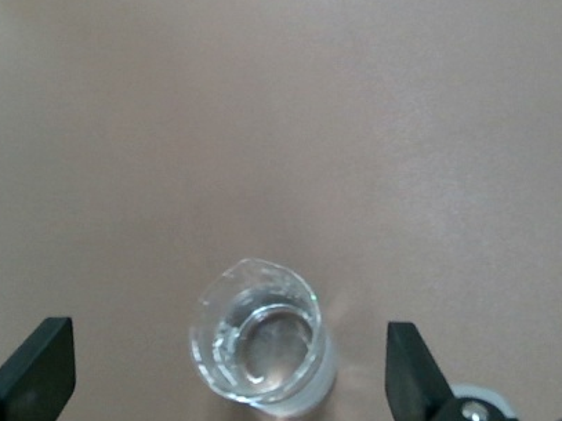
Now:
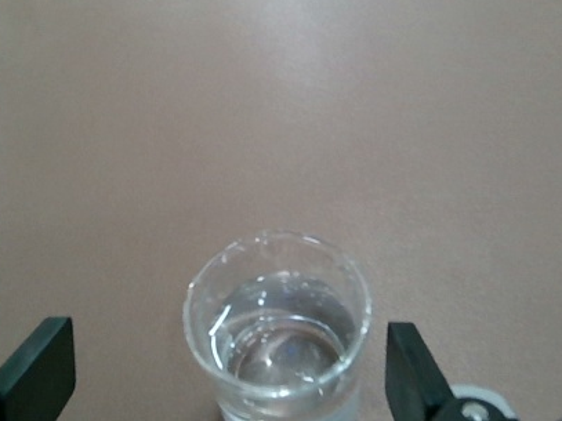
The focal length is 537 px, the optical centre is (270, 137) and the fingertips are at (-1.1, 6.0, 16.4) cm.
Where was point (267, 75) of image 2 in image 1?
[253, 49]
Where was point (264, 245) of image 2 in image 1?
[246, 271]
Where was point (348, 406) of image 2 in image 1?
[329, 368]
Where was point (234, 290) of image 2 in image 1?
[228, 305]
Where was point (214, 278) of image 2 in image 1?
[214, 298]
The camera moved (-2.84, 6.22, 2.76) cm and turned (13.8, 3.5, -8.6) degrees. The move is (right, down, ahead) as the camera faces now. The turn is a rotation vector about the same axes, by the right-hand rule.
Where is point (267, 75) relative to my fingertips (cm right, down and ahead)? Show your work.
Match in image 1: (253, 49)
Lens distortion: small
Without the rotation = (253, 49) rotated by (-13.8, -3.5, 8.6) degrees = (224, 175)
Parallax in y = 175 − 75 = 100 px
Pixels from centre = 175 − 137 = 38 px
Depth = (focal length × move down − pixels from centre × move ahead) / parallax = (537 × 6.22 − 38 × 2.76) / 100 = (3340.14 − 104.88) / 100 = 3235.26 / 100 = 32.4 cm
Right of the camera = (x − centre x) × depth / focal length = (267 − 270) × 32.4 / 537 = -0.2 cm
Down from the camera = (y − centre y) × depth / focal length = (75 − 137) × 32.4 / 537 = -3.7 cm
Offset = (right, down, depth) − fingertips = (-0.2, -3.7, 32.4) − (-1.1, 6.0, 16.4) = (0.9, -9.7, 16.0) cm
If I closed now, would that point be between the fingertips? no
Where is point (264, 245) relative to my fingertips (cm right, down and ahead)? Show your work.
Match in image 1: (246, 271)
Lens distortion: small
Without the rotation = (246, 271) rotated by (-13.8, -3.5, 8.6) degrees = (177, 413)
Parallax in y = 413 − 245 = 168 px
Pixels from centre = 413 − 137 = 276 px
Depth = (focal length × move down − pixels from centre × move ahead) / parallax = (537 × 6.22 − 276 × 2.76) / 168 = (3340.14 − 761.76) / 168 = 2578.38 / 168 = 15.3 cm
Right of the camera = (x − centre x) × depth / focal length = (264 − 270) × 15.3 / 537 = -0.2 cm
Down from the camera = (y − centre y) × depth / focal length = (245 − 137) × 15.3 / 537 = 3.1 cm
Offset = (right, down, depth) − fingertips = (-0.2, 3.1, 15.3) − (-1.1, 6.0, 16.4) = (0.9, -2.9, -1.1) cm
If I closed now, would that point be between the fingertips? no
